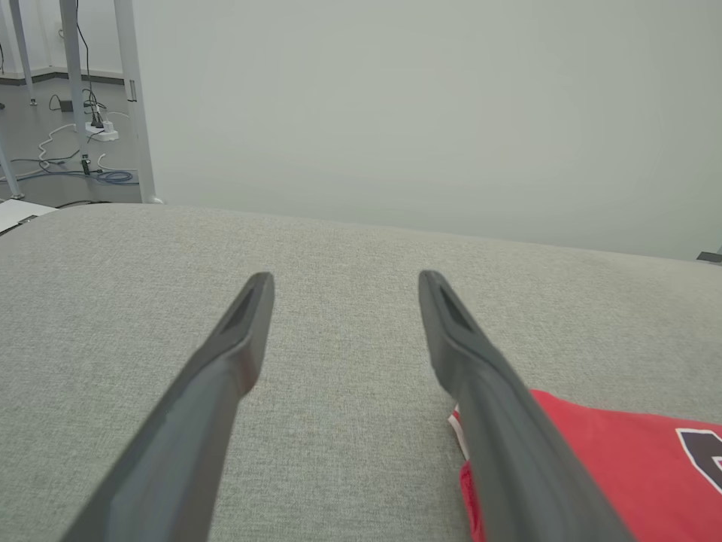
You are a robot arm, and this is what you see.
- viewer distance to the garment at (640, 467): 22.1 centimetres.
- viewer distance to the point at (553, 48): 57.3 centimetres.
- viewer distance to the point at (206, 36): 54.2 centimetres.
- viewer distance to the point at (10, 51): 205.0 centimetres.
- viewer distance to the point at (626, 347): 34.3 centimetres.
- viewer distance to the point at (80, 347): 24.3 centimetres.
